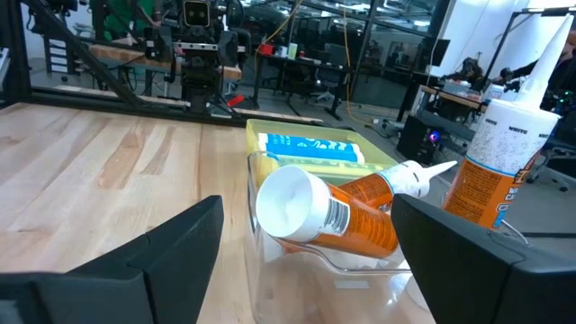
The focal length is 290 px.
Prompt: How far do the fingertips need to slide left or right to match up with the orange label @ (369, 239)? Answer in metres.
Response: 0.054 m to the right.

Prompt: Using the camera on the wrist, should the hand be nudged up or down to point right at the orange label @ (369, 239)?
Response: Down.

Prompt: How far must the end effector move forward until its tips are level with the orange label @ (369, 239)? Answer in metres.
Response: 0.096 m.

